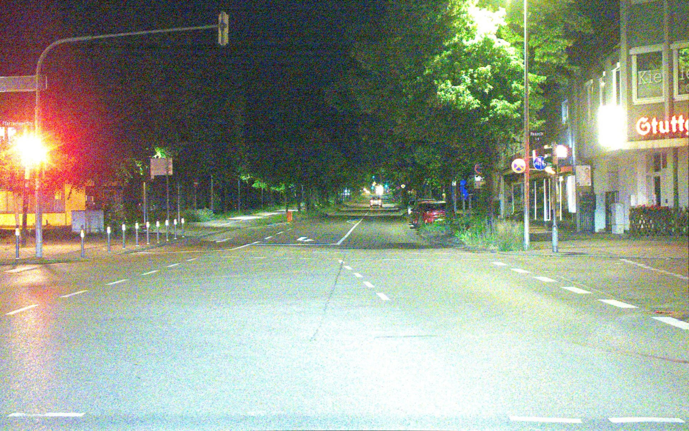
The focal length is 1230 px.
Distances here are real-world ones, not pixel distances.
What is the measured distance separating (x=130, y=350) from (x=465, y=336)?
12.5ft

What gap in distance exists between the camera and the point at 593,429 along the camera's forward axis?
8.35 meters

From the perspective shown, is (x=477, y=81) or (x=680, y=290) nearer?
(x=680, y=290)

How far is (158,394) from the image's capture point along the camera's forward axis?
949cm

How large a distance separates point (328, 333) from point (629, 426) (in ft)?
19.4

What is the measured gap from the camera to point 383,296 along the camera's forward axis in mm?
19781

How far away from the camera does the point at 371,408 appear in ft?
29.4

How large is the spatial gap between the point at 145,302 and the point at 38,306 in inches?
59.7

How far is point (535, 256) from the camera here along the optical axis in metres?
33.0

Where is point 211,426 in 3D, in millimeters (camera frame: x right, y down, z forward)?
(-860, 1412, 8103)

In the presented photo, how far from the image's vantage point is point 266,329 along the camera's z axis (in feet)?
47.1

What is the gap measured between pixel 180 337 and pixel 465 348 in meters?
3.15

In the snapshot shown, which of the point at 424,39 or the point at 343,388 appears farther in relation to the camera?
the point at 424,39

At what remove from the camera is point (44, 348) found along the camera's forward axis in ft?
40.6

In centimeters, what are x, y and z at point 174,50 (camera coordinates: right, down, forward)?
(-822, -778, 6009)

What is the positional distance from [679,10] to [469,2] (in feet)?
23.2

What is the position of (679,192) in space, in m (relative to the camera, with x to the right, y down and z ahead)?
(11.52, -0.64, 42.02)

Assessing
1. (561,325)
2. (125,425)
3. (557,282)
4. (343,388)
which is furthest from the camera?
(557,282)

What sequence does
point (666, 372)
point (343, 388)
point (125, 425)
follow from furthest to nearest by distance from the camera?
point (666, 372) → point (343, 388) → point (125, 425)

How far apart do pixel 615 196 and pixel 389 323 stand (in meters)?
37.7

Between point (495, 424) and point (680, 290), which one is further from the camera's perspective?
point (680, 290)

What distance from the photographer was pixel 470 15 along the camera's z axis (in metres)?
37.9

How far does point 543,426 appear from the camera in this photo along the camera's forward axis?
8339 millimetres
